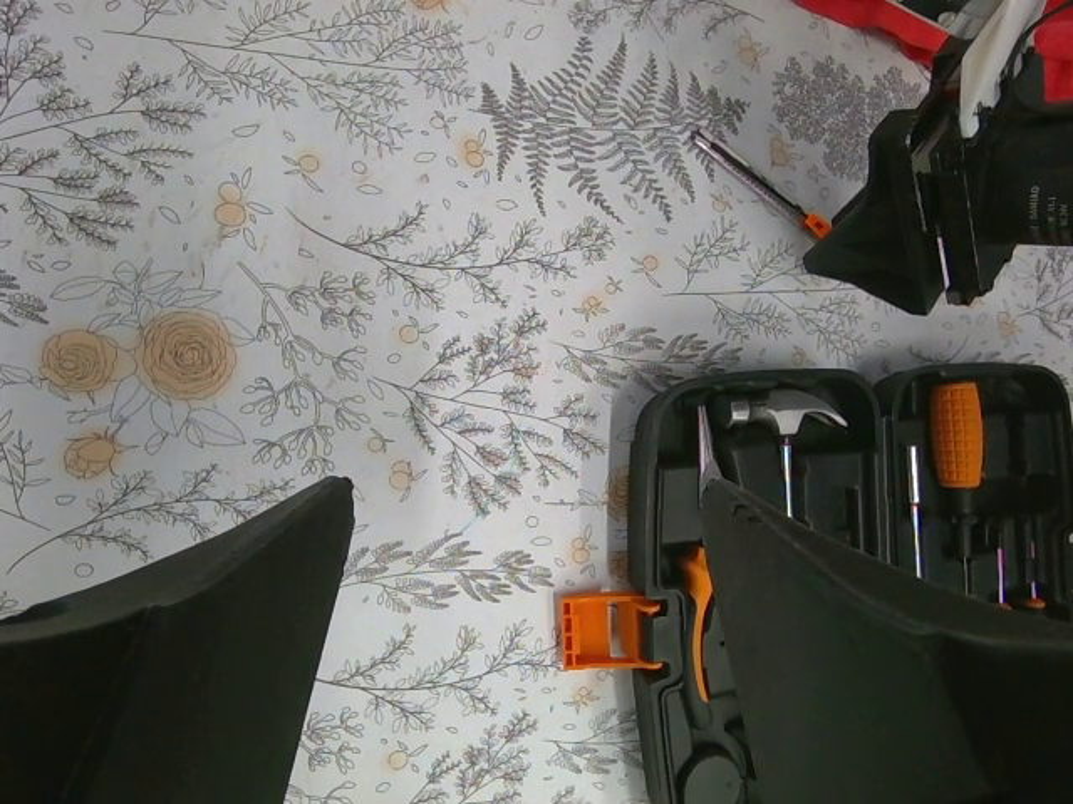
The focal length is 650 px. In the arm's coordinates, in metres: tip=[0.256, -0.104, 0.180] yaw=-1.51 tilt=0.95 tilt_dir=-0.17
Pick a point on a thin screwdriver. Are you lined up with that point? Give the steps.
Thin screwdriver: at (735, 166)
Where the gripper would land if lowered straight down: (419, 461)
Offset right in the picture ~ 0.174 m
Offset up in the picture ~ 0.166 m
Picture right, in the arm's axes = (cos(yaw), sin(yaw)) = (cos(-1.51), sin(-1.51)) = (0.061, -0.998)
Picture up, in the arm's axes = (-sin(yaw), cos(yaw)) = (0.998, 0.061)
Move = offset right * picture right + offset up * picture up = 0.174 * (0.061, -0.998) + 0.166 * (0.998, 0.061) = (0.176, -0.164) m
Target = tip + move = (0.256, -0.104) + (0.176, -0.164) = (0.432, -0.268) m
Length of the move = sqrt(0.176**2 + (-0.164)**2) = 0.241 m
Lined up (within 0.02 m)? 0.241 >= 0.02, so no
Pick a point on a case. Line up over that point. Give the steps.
Case: at (850, 473)
Where the gripper would land if lowered straight down: (419, 461)
Offset right in the picture ~ 0.231 m
Offset up in the picture ~ -0.007 m
Picture right, in the arm's axes = (cos(yaw), sin(yaw)) = (cos(-1.51), sin(-1.51)) = (0.061, -0.998)
Picture up, in the arm's axes = (-sin(yaw), cos(yaw)) = (0.998, 0.061)
Move = offset right * picture right + offset up * picture up = 0.231 * (0.061, -0.998) + (-0.007) * (0.998, 0.061) = (0.007, -0.231) m
Target = tip + move = (0.256, -0.104) + (0.007, -0.231) = (0.263, -0.335) m
Length of the move = sqrt(0.007**2 + (-0.231)**2) = 0.231 m
Lined up already (within 0.02 m)? 0.231 >= 0.02, so no
